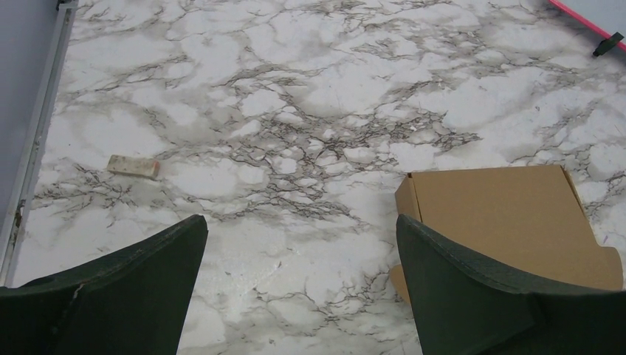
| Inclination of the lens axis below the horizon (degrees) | 67° |
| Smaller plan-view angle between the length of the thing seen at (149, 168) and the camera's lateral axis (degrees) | 5° |
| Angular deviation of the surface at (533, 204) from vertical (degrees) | 89° |
